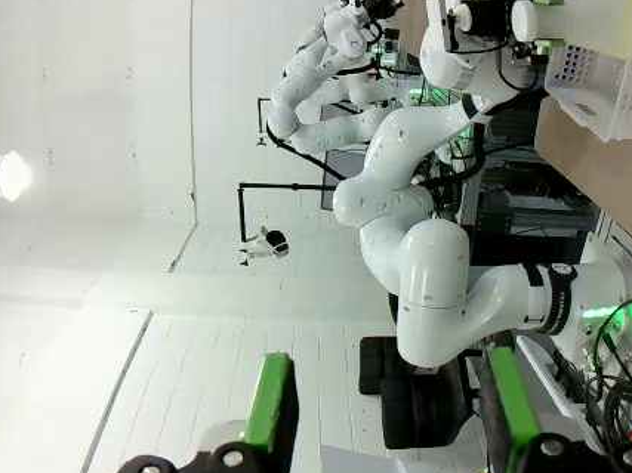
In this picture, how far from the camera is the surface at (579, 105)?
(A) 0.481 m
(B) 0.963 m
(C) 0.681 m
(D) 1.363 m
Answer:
(C)
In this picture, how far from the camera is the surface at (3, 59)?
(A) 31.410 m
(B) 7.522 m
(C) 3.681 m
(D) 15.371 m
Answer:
(C)
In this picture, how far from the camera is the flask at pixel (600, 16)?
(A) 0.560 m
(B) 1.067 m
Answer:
(A)
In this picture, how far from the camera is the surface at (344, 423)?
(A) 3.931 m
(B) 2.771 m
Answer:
(B)
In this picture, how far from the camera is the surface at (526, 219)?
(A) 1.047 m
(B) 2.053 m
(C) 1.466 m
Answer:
(B)
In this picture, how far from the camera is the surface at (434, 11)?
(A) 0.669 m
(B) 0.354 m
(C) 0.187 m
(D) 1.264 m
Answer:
(A)
